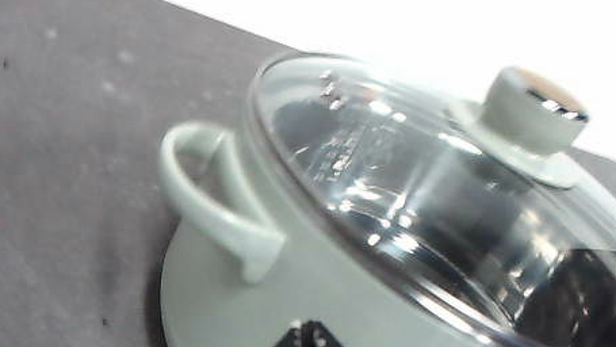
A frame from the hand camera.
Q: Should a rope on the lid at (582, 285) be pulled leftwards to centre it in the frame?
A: yes
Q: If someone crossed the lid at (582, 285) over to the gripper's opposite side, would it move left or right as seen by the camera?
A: left
